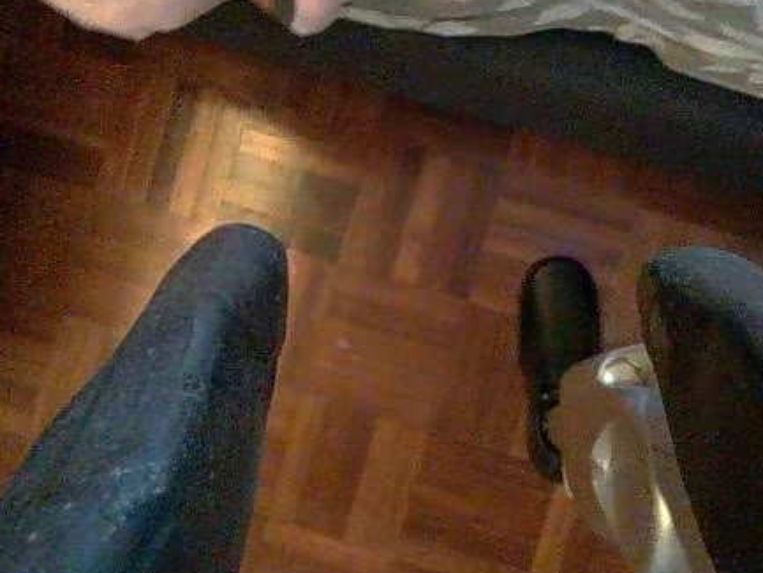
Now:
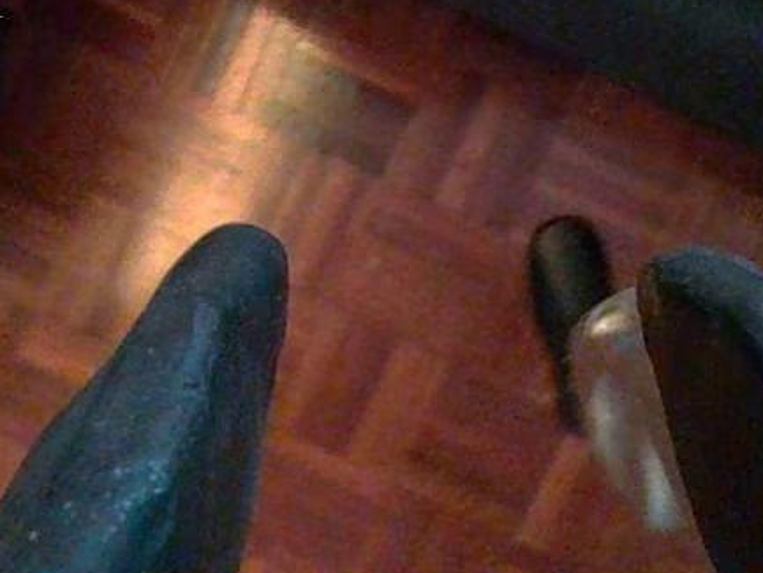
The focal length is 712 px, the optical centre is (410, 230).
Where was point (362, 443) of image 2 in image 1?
[357, 523]
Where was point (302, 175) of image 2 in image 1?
hidden
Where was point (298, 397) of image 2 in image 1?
[289, 487]
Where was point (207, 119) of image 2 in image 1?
[165, 229]
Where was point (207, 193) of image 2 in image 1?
hidden
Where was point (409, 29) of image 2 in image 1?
[344, 115]
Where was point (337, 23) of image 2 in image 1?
[275, 121]
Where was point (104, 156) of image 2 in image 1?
[72, 279]
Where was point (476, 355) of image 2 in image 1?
[456, 420]
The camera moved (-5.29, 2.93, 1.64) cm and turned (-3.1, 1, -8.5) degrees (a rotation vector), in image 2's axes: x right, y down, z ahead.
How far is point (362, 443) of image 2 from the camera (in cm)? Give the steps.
In image 1: (357, 523)
Lens distortion: small
Without the rotation = (357, 523) rotated by (3.1, -1, 8.5) degrees = (307, 468)
Disparity in x = 307 - 362 = -55 px
Pixels from centre = 307 - 410 = -103 px
Depth = (focal length · move right - pixels from centre · move ahead) / disparity = (712 · (-5.29) - (-103) · 1.64) / (-55) = (-3766.48 - (-168.92)) / (-55) = -3597.56 / (-55) = 65.4 cm
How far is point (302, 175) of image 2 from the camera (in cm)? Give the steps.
In image 1: hidden, so can't triangulate
Estimated depth ≈ 64.7 cm
